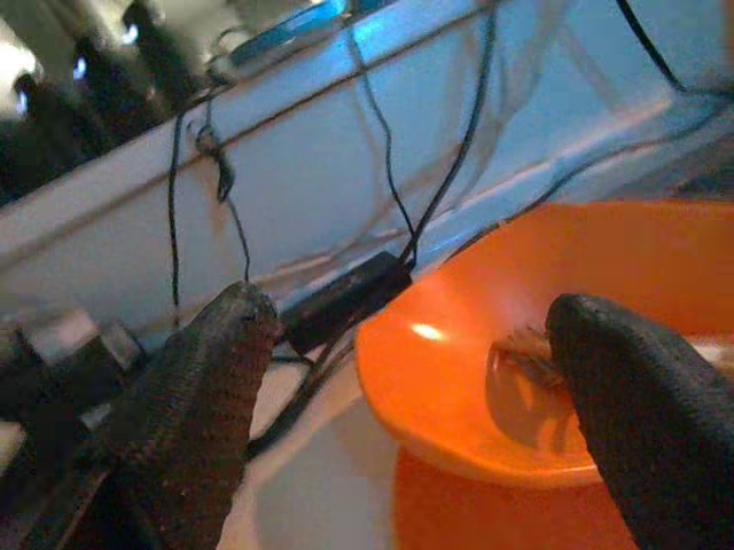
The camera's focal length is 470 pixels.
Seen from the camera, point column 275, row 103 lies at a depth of 40.8 centimeters.
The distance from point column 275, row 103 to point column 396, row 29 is 12.3 centimeters.
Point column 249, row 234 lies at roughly 45.5 centimeters from the camera.
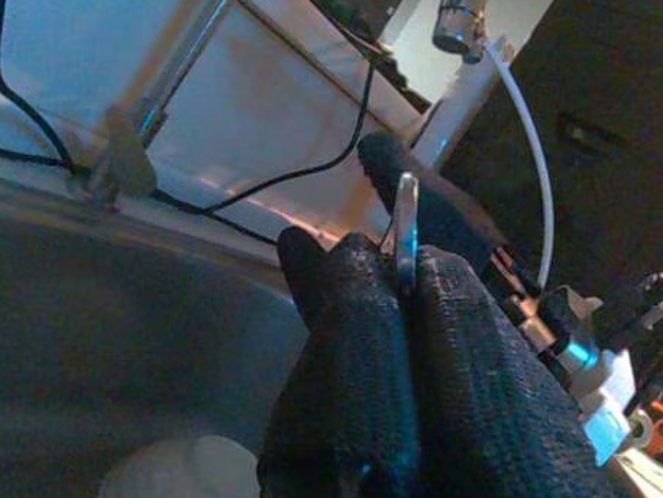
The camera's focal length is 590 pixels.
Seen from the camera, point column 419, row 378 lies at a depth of 6.9 centimeters.
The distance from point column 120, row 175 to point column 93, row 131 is 7.1 centimeters.
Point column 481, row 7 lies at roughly 34.5 centimeters from the camera.
